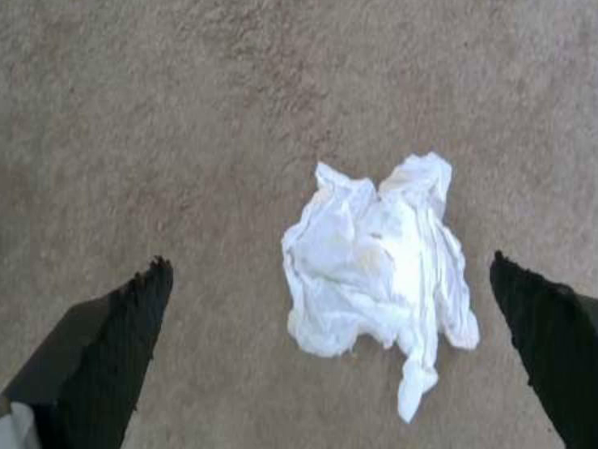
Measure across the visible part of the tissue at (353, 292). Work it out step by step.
Actual size ≈ 9.8 cm
Opposite edges: (291, 298), (466, 283)
Apparent size = √((466 − 291)² + (298 − 283)²) = 176 px
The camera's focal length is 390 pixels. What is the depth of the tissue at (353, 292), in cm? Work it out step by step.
Distance from the camera = focal length × actual size / apparent size = 390 × 9.8 / 176 = 21.7 cm
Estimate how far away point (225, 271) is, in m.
0.246
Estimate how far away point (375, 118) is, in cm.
24.4
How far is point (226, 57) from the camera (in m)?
0.261
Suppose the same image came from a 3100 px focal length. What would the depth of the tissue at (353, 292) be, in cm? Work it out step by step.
Distance from the camera = focal length × actual size / apparent size = 3100 × 9.8 / 176 = 172.6 cm
